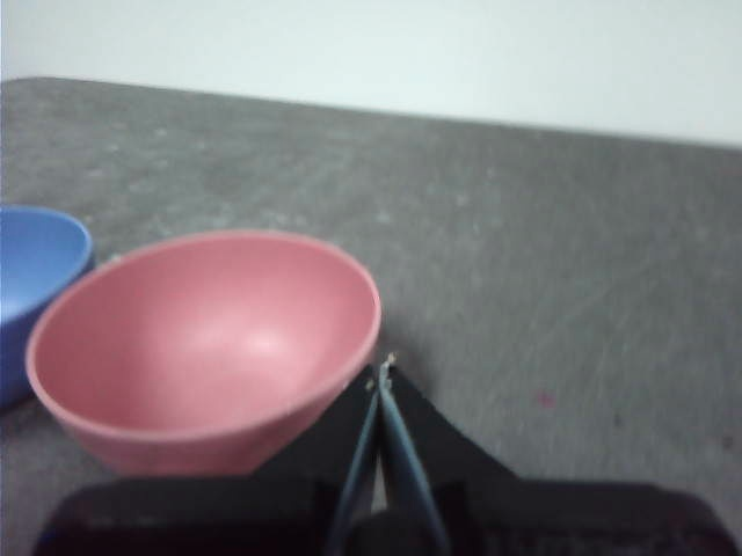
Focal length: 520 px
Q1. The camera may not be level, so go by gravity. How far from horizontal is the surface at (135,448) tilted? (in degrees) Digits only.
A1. 85

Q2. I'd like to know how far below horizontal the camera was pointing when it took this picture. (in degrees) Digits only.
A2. 33

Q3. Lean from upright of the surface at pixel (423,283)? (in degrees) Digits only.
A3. 90

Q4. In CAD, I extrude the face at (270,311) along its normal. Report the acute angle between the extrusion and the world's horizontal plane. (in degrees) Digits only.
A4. 30

